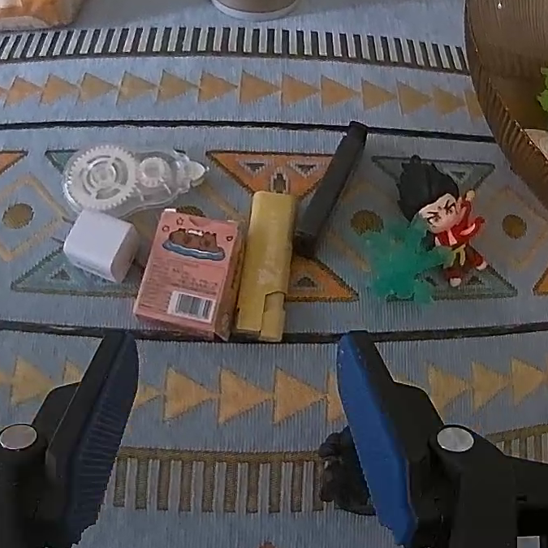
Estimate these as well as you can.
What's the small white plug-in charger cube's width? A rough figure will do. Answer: ~3cm.
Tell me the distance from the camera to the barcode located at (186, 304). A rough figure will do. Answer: ~23cm.
